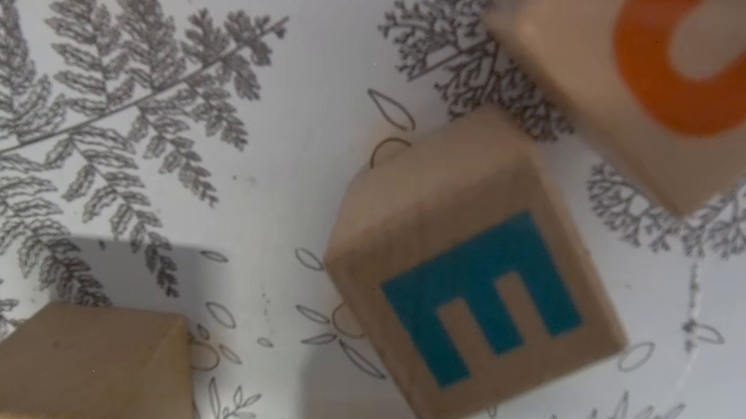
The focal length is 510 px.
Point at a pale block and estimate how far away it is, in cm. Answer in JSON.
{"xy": [457, 261], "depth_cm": 6.2}
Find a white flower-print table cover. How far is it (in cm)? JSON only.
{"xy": [28, 125], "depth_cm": 9.3}
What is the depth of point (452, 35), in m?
0.081
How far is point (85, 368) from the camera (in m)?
0.087
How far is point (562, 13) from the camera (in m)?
0.052
